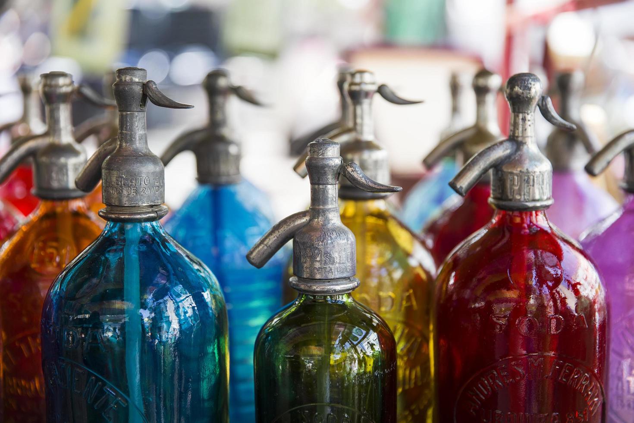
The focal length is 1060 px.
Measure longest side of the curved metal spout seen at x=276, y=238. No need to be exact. 5cm
